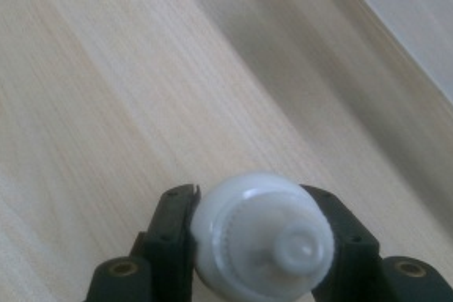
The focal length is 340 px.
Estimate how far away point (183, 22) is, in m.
0.136
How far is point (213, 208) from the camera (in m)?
0.079
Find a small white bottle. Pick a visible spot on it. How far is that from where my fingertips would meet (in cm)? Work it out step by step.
Where the fingertips would meet: at (240, 208), depth ≈ 11.2 cm
Small white bottle: at (261, 232), depth ≈ 7.0 cm
Ahead = object depth - fingertip depth = 7.0 - 11.2 = -4.2 cm
Right of the fingertips ≈ 0.1 cm
Down from the fingertips ≈ 0.2 cm
Total distance = sqrt(ahead^2 + right^2 + down^2) = sqrt((-4.2)^2 + 0.1^2 + 0.2^2) = 4.2 cm
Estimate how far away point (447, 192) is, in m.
0.132
